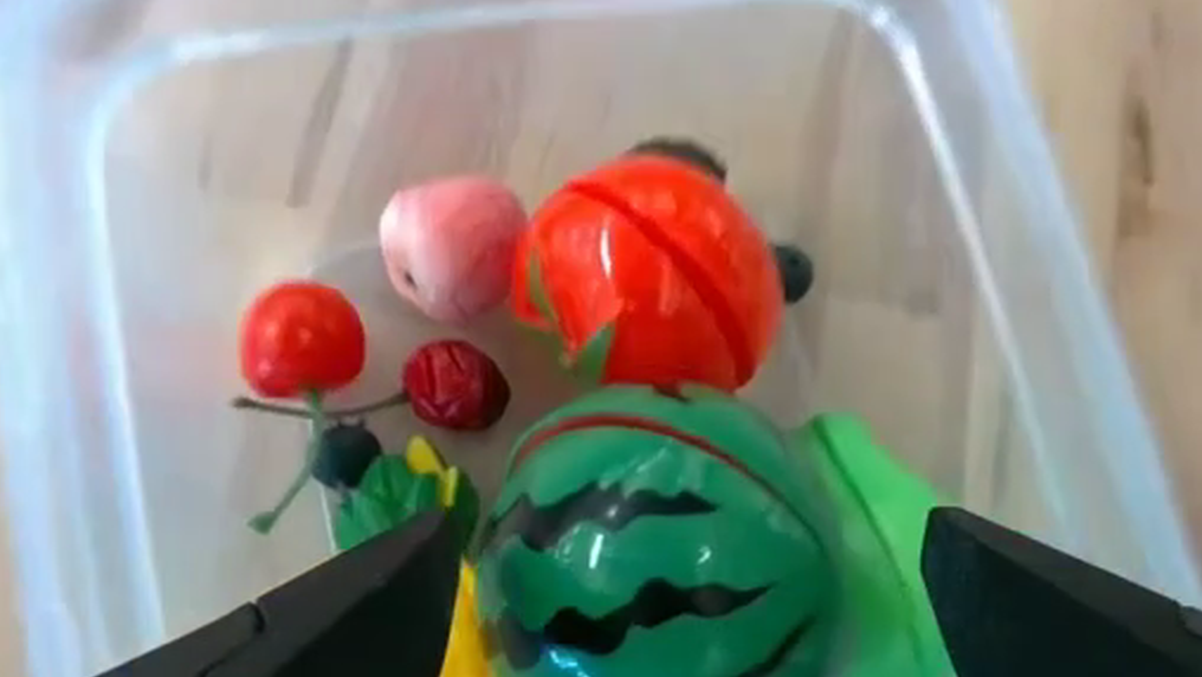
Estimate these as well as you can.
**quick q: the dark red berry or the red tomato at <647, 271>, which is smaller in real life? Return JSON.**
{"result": "dark red berry"}

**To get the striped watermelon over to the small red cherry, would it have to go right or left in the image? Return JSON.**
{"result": "left"}

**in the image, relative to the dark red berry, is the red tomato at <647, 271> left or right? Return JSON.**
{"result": "right"}

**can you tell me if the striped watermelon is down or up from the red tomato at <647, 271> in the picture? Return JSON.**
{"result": "down"}

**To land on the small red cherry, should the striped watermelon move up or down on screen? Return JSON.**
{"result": "up"}

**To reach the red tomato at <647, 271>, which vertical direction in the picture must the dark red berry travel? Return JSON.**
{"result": "up"}

